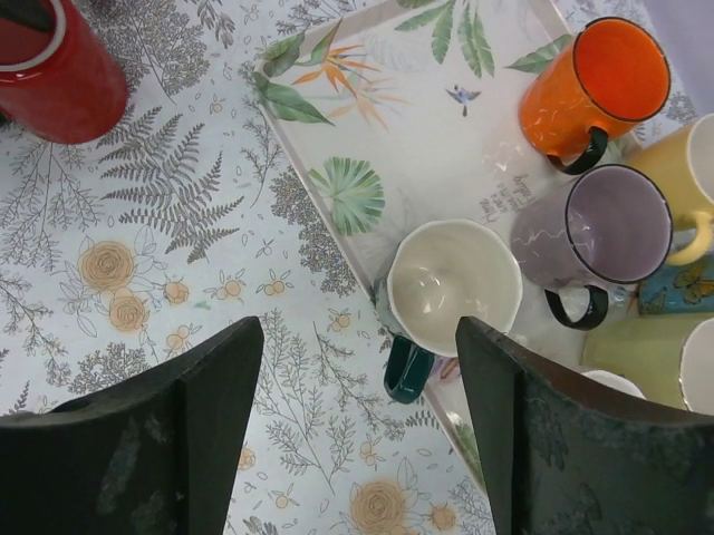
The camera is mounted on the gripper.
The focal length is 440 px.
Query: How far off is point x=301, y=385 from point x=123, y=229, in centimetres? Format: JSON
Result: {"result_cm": 19.1}
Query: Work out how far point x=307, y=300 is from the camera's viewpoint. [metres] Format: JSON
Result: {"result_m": 0.365}
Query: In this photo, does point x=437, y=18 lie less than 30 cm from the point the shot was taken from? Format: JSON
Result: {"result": false}
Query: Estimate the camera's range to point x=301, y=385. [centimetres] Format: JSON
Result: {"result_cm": 35.5}
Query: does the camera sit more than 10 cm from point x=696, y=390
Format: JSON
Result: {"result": true}
